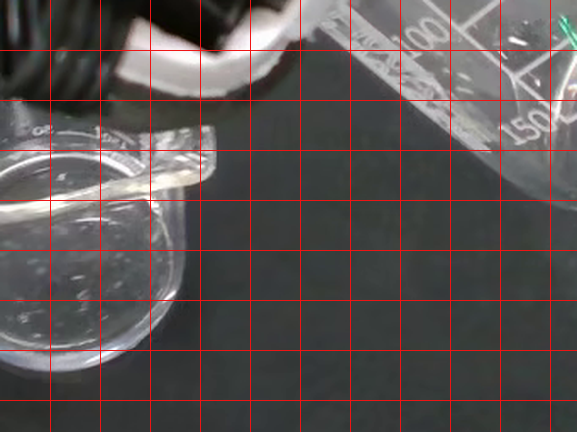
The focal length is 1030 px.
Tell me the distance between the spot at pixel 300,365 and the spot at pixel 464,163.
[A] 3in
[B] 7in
A
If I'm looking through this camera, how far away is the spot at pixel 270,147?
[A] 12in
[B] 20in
A
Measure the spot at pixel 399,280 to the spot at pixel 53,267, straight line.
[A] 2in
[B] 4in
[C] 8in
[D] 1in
B
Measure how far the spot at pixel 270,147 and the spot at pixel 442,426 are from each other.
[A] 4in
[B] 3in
A
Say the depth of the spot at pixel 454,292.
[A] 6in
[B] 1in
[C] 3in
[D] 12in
D
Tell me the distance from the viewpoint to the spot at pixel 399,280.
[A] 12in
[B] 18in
A
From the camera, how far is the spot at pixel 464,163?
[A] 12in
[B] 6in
A
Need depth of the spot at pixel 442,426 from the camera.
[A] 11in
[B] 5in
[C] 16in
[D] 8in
A
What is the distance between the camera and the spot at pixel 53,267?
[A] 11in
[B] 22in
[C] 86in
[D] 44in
A
